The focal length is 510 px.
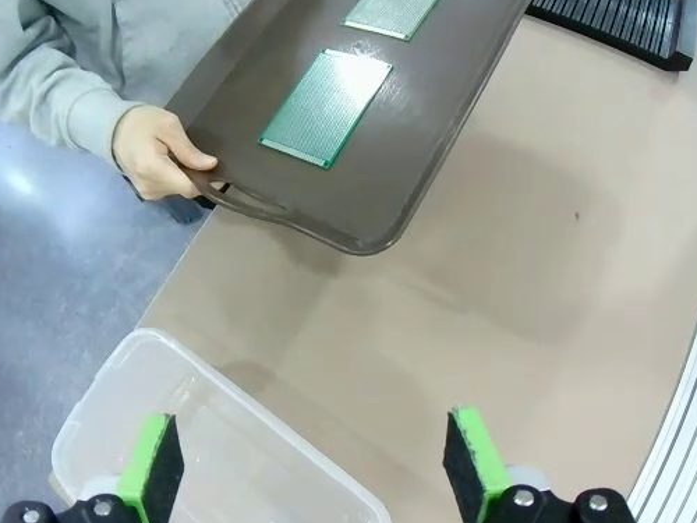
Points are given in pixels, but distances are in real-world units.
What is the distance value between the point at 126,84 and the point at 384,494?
56.3cm

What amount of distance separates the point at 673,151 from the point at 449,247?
336 mm

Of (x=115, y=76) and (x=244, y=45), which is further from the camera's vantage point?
(x=115, y=76)

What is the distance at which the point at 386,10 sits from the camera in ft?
1.530

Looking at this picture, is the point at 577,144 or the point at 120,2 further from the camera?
the point at 577,144

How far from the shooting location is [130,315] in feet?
5.052

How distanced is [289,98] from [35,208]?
1.852 meters

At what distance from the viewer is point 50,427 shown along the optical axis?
4.740 ft

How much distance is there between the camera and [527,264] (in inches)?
21.22

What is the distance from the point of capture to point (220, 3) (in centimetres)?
53.8

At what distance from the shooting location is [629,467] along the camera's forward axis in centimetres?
44.0

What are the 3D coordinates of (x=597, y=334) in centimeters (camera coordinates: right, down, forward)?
(26.9, 7.7, 49.7)

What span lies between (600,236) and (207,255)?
473 mm

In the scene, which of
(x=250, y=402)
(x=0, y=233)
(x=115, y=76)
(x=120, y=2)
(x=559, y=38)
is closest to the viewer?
(x=250, y=402)

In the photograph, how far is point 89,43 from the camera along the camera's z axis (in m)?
0.511

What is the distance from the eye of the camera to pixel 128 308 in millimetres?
1553

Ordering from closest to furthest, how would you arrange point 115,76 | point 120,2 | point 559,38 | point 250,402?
point 250,402 → point 120,2 → point 115,76 → point 559,38

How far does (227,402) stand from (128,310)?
116.7 cm

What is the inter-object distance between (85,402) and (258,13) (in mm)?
454

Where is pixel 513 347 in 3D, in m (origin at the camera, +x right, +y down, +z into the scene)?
(0.175, 0.090, 0.509)

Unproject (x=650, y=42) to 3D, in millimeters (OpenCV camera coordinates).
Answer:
(441, -314, 592)

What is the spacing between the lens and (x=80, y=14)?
0.469m

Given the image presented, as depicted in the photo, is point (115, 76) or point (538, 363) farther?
point (115, 76)
